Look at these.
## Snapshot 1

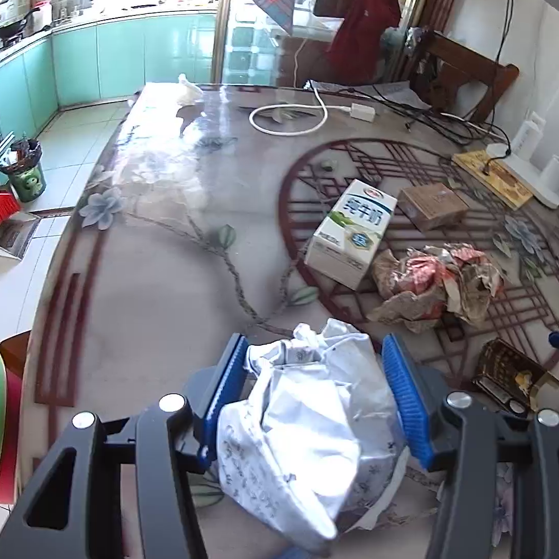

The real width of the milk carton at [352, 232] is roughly 54 millimeters.
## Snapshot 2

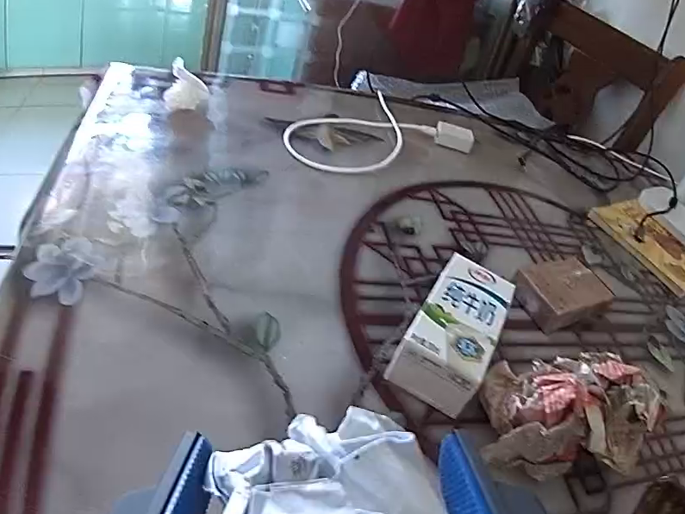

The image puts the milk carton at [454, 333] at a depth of 318 millimeters.
